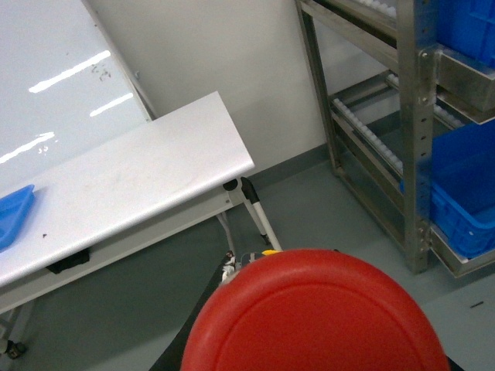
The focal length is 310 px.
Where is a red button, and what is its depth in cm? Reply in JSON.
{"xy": [312, 313], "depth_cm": 6.0}
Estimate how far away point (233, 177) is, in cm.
68.3
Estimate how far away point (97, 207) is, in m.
0.754
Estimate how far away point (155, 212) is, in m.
0.683
